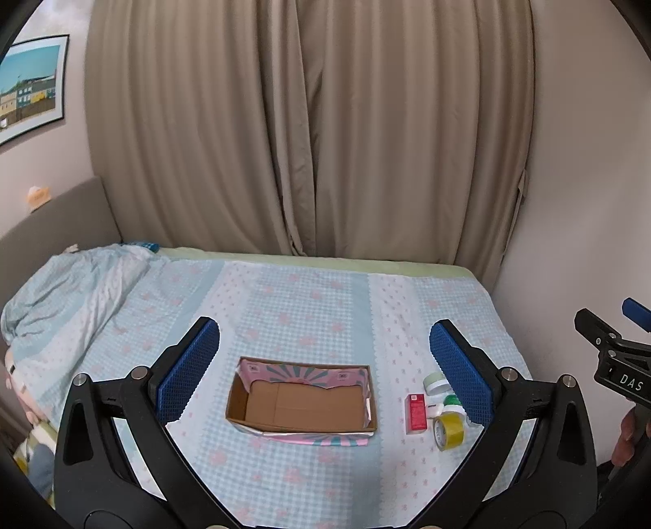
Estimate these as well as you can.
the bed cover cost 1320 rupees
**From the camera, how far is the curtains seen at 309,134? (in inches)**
33.4

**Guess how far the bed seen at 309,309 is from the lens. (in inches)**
31.8

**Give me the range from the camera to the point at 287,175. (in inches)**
35.1

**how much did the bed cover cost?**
1320 rupees

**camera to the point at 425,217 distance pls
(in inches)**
36.7

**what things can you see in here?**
bed, curtains, open box, small red and white box, tape rolls, framed picture, gripper

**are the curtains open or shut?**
the curtains are drawn shut.

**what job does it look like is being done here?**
probably putting the small items into the box

